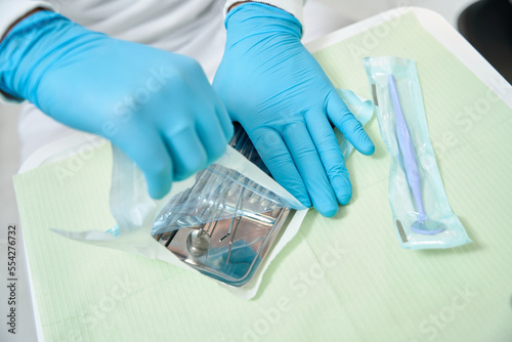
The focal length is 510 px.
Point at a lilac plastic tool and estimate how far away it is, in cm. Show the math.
Pixel: (411, 167)
Edge pixels: (390, 75), (427, 232)
Size in the image = √((427 − 390)² + (232 − 75)²) = 161 px
Real size ≈ 14.5 cm
Depth = focal length × real size ÷ size in the image = 510 × 14.5 ÷ 161 = 45.9 cm
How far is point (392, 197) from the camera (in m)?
0.452
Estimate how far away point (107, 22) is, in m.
0.540
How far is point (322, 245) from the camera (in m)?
0.444
